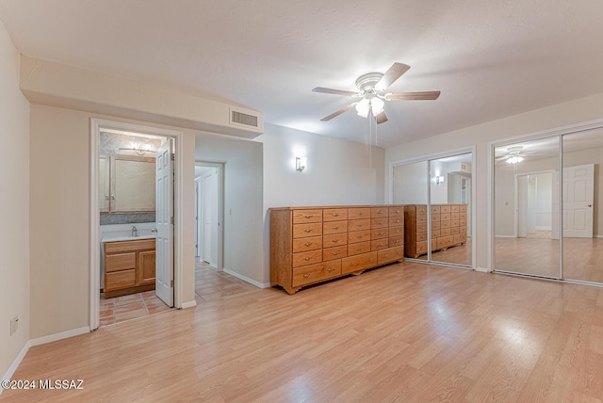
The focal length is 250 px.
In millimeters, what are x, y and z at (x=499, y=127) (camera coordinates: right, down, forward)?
(3297, -1230, 4219)

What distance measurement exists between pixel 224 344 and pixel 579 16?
3.78 meters

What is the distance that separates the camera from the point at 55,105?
2.40 m

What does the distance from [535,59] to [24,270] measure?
16.4 ft

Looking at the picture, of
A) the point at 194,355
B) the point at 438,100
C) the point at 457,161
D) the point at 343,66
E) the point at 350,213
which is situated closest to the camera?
the point at 194,355

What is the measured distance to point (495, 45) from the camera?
2.17m

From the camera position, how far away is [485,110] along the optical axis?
3.76m

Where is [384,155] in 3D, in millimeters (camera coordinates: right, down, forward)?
(2006, -1099, 6105)

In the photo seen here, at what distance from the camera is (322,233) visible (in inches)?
153

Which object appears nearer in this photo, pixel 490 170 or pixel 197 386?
pixel 197 386

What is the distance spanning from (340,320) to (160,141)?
13.2 ft

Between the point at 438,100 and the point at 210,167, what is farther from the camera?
the point at 210,167

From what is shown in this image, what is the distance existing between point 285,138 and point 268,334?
9.56 feet

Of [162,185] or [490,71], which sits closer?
[490,71]

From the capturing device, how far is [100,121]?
2631 mm

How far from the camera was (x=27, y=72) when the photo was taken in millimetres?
2143

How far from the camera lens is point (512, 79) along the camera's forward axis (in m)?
2.79

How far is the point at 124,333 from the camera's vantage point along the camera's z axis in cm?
249

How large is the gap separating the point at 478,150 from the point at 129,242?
5.85 meters

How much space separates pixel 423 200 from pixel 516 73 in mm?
3370

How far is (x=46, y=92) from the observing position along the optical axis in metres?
2.20

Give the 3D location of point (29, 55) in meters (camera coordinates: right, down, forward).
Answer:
(-2.31, -1.24, 2.16)

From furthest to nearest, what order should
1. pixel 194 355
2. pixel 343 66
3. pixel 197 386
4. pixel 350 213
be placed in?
pixel 350 213
pixel 343 66
pixel 194 355
pixel 197 386
